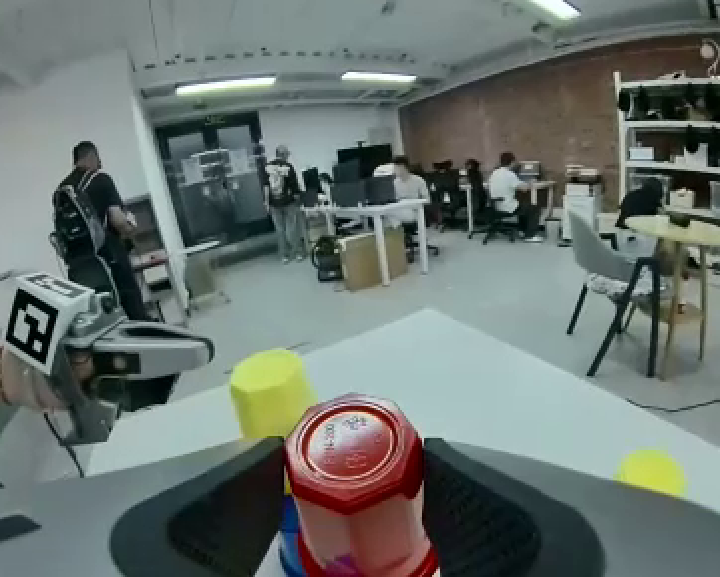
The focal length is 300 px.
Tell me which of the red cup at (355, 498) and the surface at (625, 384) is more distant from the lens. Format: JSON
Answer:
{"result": "surface at (625, 384)"}
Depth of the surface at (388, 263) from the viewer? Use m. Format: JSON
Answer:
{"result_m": 2.964}
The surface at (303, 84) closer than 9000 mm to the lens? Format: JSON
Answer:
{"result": true}
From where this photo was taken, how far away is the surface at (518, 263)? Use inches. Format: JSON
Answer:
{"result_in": 118.7}
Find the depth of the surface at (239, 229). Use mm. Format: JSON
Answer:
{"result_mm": 5399}
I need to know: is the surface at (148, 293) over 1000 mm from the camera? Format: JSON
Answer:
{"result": true}
